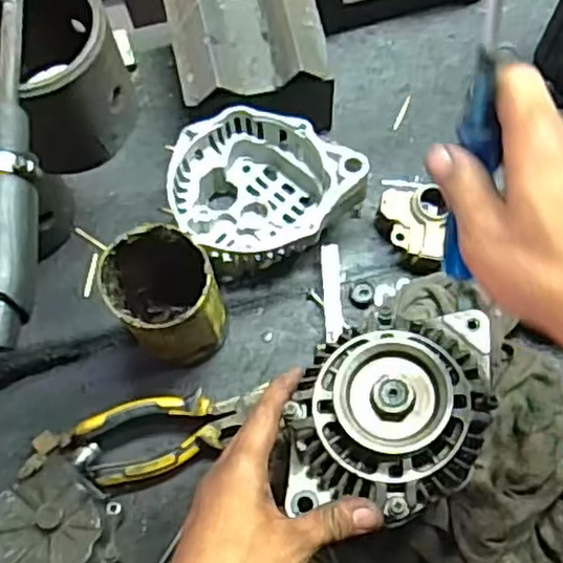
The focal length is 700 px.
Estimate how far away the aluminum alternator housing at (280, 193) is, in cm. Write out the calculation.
Edge pixels: (165, 184), (367, 184)
Actual size ≈ 16.2 cm
Apparent size = 367 - 165 = 202 px
Depth = focal length · actual size / apparent size = 700 · 16.2 / 202 = 56.1 cm
